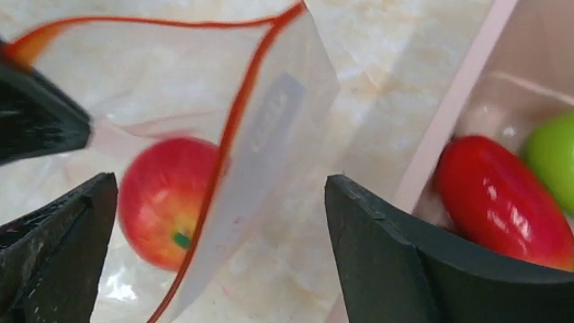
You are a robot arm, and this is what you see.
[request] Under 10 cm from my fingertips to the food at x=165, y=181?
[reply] No
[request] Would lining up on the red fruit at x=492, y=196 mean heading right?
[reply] Yes
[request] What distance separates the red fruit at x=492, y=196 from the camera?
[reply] 29.0 cm
